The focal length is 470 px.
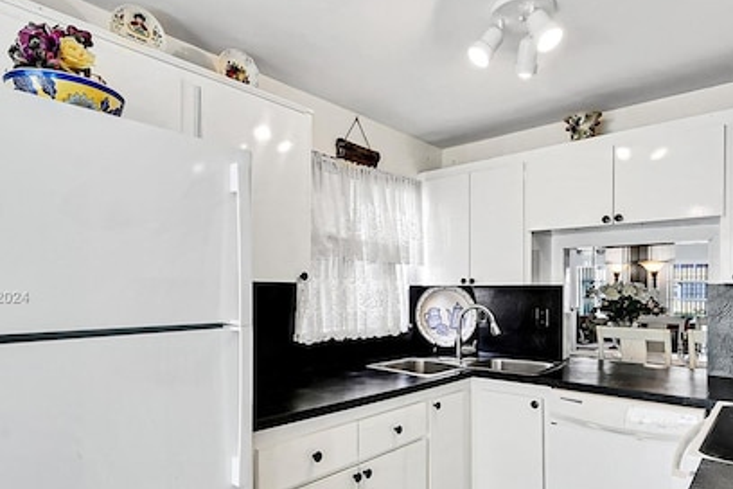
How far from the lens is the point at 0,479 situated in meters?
0.90

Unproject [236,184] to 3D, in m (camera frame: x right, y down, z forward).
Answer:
(-0.37, -0.16, 1.36)

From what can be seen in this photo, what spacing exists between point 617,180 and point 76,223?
92.9 inches

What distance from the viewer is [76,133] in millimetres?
1088

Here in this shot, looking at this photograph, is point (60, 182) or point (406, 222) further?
point (406, 222)

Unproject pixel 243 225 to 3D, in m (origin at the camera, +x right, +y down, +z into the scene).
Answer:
(-0.35, -0.05, 1.37)

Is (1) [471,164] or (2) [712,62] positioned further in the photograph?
(1) [471,164]

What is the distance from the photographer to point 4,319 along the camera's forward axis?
95cm

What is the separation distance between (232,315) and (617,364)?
7.46 ft

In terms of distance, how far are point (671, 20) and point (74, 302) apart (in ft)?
7.32

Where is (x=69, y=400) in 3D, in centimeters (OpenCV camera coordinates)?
(-65, 35, 101)

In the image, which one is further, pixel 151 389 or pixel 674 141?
pixel 674 141

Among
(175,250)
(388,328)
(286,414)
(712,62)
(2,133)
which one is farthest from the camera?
(388,328)

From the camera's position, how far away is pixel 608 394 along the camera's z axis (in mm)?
2008

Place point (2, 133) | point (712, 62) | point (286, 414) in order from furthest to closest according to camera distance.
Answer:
point (712, 62)
point (286, 414)
point (2, 133)

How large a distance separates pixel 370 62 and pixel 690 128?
151 cm

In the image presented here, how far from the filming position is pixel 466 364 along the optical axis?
109 inches

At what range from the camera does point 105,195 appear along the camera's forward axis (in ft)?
3.66

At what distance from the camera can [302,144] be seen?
211cm

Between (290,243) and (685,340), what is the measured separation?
2114 millimetres

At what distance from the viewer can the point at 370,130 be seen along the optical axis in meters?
2.98

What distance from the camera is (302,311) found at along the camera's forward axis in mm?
2456

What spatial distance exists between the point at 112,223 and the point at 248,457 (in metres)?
0.73
